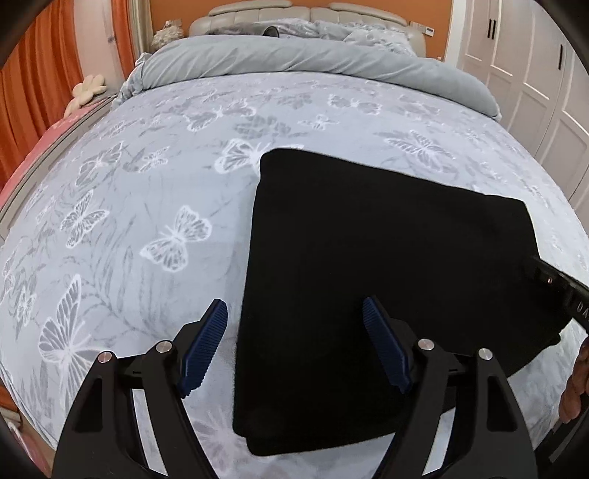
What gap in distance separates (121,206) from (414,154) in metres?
0.43

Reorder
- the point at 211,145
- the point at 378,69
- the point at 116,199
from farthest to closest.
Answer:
the point at 378,69 → the point at 211,145 → the point at 116,199

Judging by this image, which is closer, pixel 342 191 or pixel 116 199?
pixel 342 191

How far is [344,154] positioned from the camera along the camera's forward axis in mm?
287

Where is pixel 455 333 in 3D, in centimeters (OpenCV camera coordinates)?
(10.9, 6.3, 11.4)

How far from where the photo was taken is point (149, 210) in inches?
8.81

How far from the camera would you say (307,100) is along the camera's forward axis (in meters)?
0.43

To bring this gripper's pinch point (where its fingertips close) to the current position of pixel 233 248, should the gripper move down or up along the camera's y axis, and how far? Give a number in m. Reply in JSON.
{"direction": "up", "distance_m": 0.027}

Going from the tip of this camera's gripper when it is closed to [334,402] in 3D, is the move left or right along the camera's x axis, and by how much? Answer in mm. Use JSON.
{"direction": "right", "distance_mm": 23}

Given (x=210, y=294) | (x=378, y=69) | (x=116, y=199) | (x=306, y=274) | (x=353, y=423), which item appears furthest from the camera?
(x=378, y=69)

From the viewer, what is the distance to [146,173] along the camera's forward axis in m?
0.27

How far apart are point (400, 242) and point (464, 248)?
65mm

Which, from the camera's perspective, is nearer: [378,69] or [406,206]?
[406,206]

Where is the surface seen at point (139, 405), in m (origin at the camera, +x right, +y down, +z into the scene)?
(-0.113, 0.123, 0.104)

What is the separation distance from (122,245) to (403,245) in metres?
0.27

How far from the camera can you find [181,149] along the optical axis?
0.31 meters

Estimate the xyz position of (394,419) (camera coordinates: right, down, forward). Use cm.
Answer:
(5.8, 10.2, 8.9)

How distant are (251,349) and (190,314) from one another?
0.07 metres

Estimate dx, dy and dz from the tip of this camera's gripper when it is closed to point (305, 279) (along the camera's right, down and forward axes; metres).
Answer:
(0.008, -0.009, 0.012)

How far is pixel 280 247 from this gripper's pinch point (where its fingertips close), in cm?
4.0

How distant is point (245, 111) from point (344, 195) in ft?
1.09

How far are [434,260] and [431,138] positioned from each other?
33.9 centimetres

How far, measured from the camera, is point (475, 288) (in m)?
0.13

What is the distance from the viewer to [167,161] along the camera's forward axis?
286mm

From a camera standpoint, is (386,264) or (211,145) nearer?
(386,264)

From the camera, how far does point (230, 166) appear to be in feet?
0.89

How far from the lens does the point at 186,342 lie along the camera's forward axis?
74 mm
